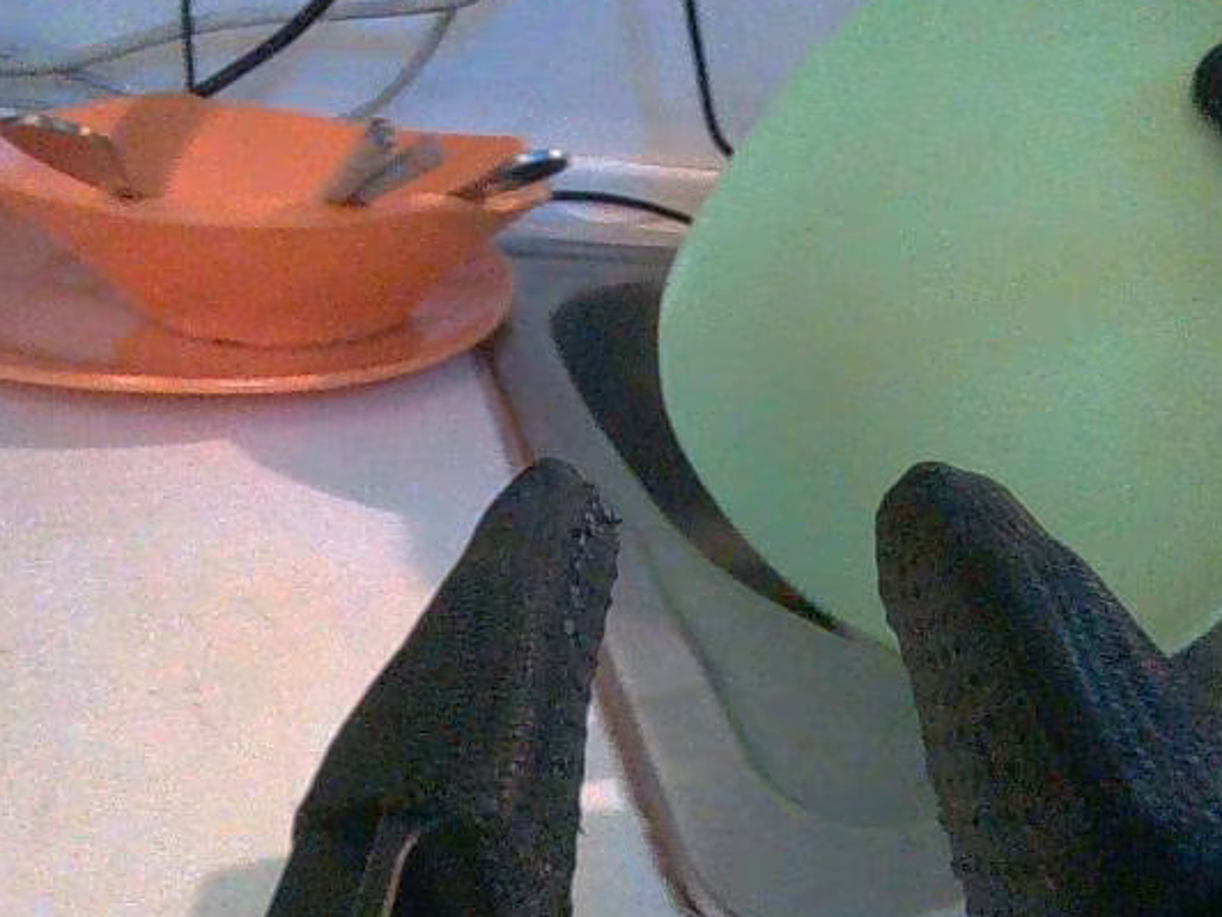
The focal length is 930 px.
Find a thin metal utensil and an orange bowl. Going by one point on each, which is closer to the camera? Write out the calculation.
Thin metal utensil: at (86, 155), depth ≈ 29.5 cm
Orange bowl: at (258, 162), depth ≈ 36.4 cm
Depths: 29.5 < 36.4
Answer: thin metal utensil
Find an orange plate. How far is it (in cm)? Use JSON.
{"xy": [19, 311], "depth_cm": 28.1}
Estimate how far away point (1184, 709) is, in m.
0.063
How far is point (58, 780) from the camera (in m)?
0.150
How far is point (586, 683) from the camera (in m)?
0.082
